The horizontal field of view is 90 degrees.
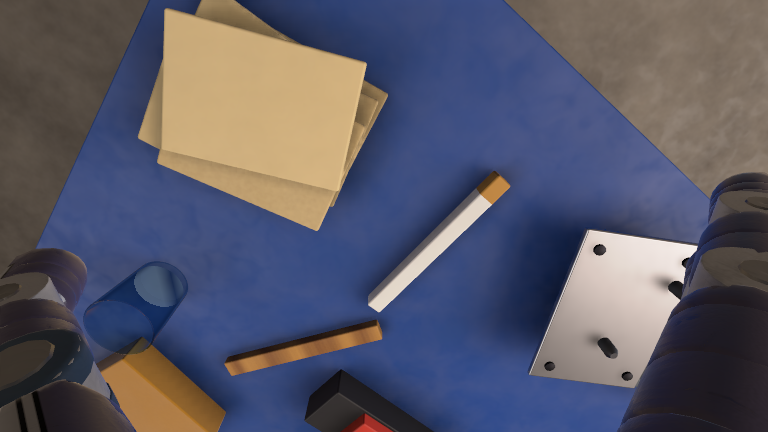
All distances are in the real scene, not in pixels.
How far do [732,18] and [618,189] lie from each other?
102.6cm

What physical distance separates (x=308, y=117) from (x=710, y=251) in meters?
0.256

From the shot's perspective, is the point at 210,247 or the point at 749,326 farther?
the point at 210,247

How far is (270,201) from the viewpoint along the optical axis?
0.319 m

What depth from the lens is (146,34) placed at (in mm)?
306

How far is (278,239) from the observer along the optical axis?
1.240 ft

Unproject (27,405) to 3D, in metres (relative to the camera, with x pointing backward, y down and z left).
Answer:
(-0.060, 0.030, 0.056)

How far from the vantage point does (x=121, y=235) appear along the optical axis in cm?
37.7

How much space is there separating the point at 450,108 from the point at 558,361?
0.266 meters

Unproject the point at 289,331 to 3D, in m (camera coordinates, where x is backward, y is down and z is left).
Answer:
(-0.423, 0.127, 0.104)

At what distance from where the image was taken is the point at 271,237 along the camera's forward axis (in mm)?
377

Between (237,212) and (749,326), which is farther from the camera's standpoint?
(237,212)

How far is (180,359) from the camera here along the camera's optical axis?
0.440m

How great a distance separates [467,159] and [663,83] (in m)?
1.016

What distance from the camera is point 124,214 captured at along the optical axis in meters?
0.368

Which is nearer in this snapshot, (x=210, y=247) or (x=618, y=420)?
(x=210, y=247)

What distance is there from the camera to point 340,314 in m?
0.413

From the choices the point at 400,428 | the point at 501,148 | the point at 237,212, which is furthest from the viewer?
the point at 400,428

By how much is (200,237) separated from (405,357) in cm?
25.5

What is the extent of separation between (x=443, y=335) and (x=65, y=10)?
4.025ft

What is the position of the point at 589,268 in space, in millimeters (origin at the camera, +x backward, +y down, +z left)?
(-334, 46, -179)

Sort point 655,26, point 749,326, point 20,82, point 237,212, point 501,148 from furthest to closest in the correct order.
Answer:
point 20,82
point 655,26
point 237,212
point 501,148
point 749,326

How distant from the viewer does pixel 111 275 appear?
0.396m
